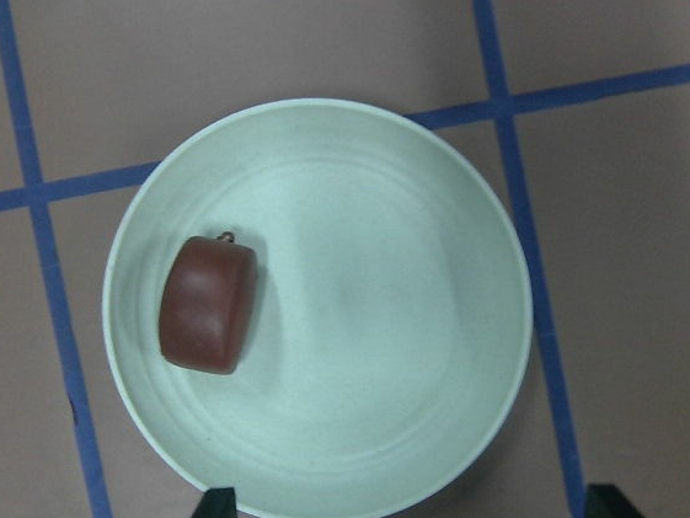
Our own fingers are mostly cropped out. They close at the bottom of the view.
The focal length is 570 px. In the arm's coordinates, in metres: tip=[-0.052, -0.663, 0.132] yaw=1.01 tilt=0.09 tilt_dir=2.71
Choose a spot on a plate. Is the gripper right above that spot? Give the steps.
Plate: at (376, 378)
Where the gripper would land: (390, 405)
Offset right in the picture ≈ -0.006 m
Offset up in the picture ≈ 0.014 m
Picture right, in the arm's axes = (cos(yaw), sin(yaw)) = (cos(1.01), sin(1.01)) = (0.532, 0.847)
Picture up, in the arm's axes = (-sin(yaw), cos(yaw)) = (-0.847, 0.532)
Move = offset right * picture right + offset up * picture up = -0.006 * (0.532, 0.847) + 0.014 * (-0.847, 0.532) = (-0.015, 0.002) m
Target = tip + move = (-0.052, -0.663) + (-0.015, 0.002) = (-0.067, -0.661) m
Length of the move = sqrt((-0.015)^2 + 0.002^2) = 0.015 m
Lined up (within 0.02 m)? 0.015 < 0.02, so yes
